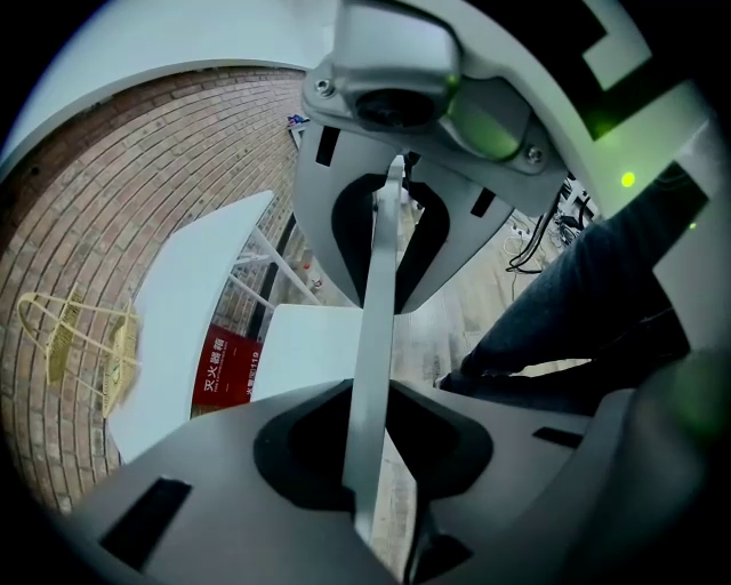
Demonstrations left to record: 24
Find the depth of the surface at 313,223. In cm, please. Roughly is fine. Write numbers in words.
=> Eight centimetres
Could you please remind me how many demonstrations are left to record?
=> There are 24 demonstrations left to record.
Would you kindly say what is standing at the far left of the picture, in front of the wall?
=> It is a yellow bag or basket with thin handles.
How far is the surface at 446,261 to the surface at 259,310? In cm, please. Roughly is fine. Write numbers in words.
=> One hundred twenty-four centimetres
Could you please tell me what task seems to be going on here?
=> The exact task isn't clear, but a gripper is being held or moved around in a room with white furniture.
Could you tell me how far apart the red sign located at 227,371 and the surface at 313,223 really are? In cm, please. Roughly is fine. Write numbers in words.
=> Eighty-five centimetres
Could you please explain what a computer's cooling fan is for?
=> It moves air through the computer to keep its parts from overheating.
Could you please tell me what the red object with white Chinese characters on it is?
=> A fire extinguisher box
Does the surface at 259,310 lie farther from the camera than the red sign located at 227,371?
=> Yes
